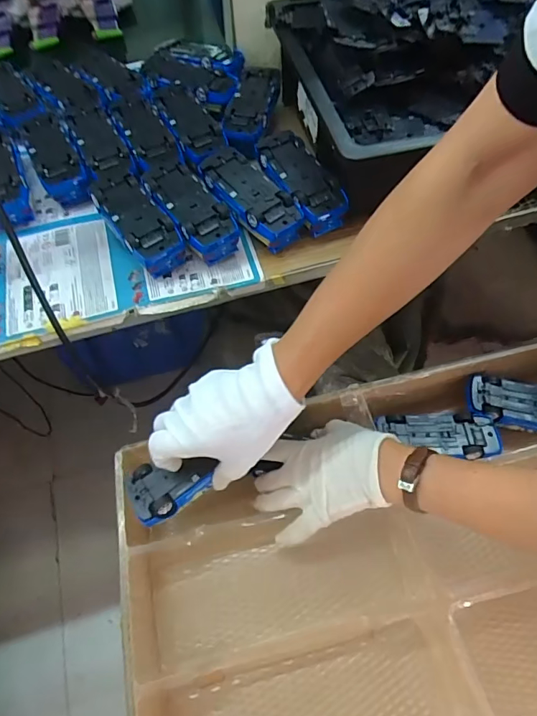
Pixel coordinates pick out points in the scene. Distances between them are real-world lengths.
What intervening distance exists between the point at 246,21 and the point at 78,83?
235mm

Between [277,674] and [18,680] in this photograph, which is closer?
[277,674]

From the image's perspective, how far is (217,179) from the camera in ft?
1.576

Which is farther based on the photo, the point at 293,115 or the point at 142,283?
the point at 293,115

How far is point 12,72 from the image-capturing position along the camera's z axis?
0.601 meters

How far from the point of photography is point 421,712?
1.250ft

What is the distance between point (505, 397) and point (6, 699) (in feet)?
3.551

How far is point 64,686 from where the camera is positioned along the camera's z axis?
0.909 meters

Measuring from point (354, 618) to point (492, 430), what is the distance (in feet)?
0.796

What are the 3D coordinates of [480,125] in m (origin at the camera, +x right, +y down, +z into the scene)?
(0.134, -0.147, 0.285)

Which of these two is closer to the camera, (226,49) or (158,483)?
(158,483)

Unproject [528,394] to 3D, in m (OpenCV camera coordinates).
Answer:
(0.292, 0.042, 0.500)

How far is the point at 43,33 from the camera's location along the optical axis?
0.702 m

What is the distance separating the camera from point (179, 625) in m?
0.427

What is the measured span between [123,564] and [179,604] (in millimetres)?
78

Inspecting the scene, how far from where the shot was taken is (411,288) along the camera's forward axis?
0.343 metres

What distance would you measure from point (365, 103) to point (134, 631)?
55.9 cm

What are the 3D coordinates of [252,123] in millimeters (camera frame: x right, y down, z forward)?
(-19, -281, 538)

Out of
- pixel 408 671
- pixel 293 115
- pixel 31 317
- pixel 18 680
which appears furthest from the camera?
pixel 18 680

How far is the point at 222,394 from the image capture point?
15.30 inches

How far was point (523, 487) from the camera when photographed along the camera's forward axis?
11.93 inches

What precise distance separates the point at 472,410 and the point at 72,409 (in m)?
0.819

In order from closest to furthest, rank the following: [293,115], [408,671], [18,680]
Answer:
[408,671], [293,115], [18,680]
